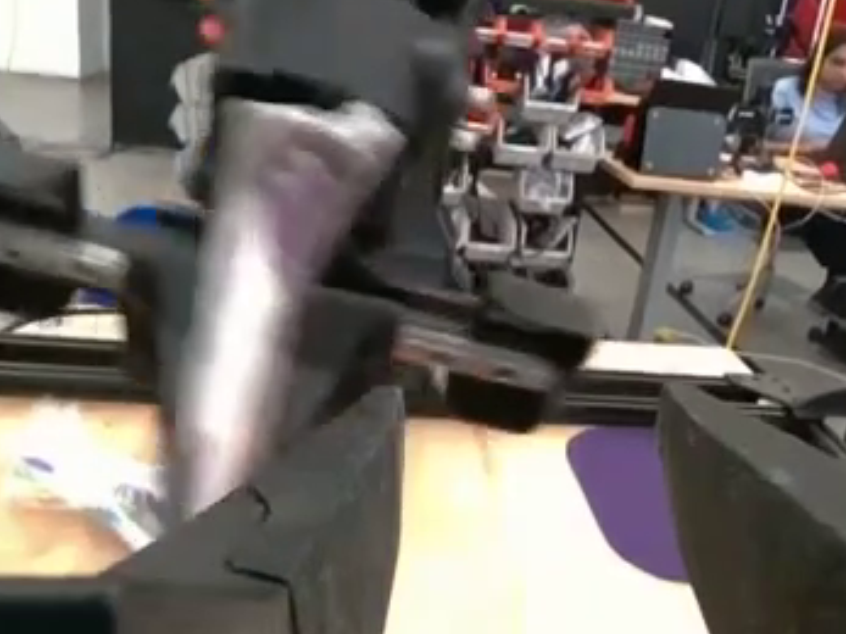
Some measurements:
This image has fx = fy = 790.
In which direction and by how much should the end effector translate sideways to align with the wrapped toothbrush seen at (266, 279)? Reply in plain English. Compared with the fingertips, the wrapped toothbrush seen at (266, 279) sits off to the side by 2.2 inches left.
Please estimate how far the wrapped toothbrush seen at (266, 279) lies ahead of the gripper tips along its pointing axis. Reply in plain English. The approach-axis offset between the TCP and the wrapped toothbrush seen at (266, 279) is 3.4 inches.
